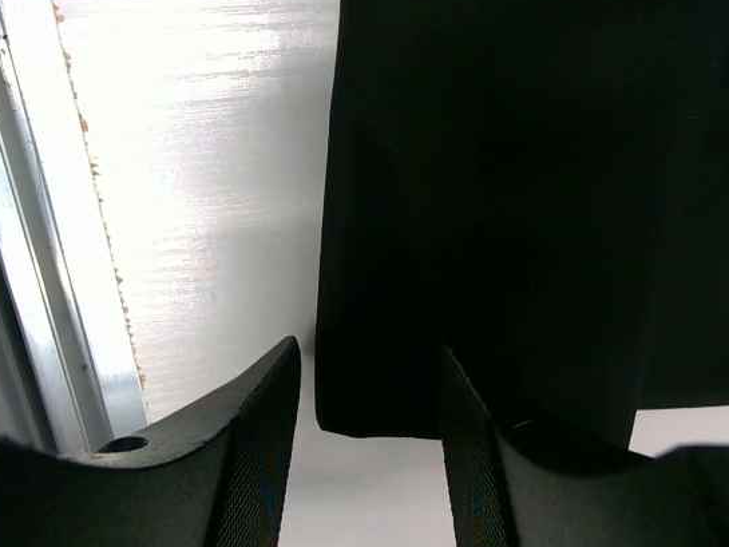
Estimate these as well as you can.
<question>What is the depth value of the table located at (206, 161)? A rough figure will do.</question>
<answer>The table located at (206, 161) sits about 14 centimetres away.</answer>
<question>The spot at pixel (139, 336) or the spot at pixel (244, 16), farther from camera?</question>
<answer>It's the spot at pixel (139, 336).</answer>
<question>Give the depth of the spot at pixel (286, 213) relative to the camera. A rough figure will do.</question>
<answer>It's roughly 15 centimetres from the lens.</answer>
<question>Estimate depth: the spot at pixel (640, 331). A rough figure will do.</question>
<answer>Looks like 16 centimetres.</answer>
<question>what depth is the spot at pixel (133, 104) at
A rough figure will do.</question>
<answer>Roughly 13 centimetres.</answer>
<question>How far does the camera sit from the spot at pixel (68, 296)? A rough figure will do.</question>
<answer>It's roughly 15 centimetres from the lens.</answer>
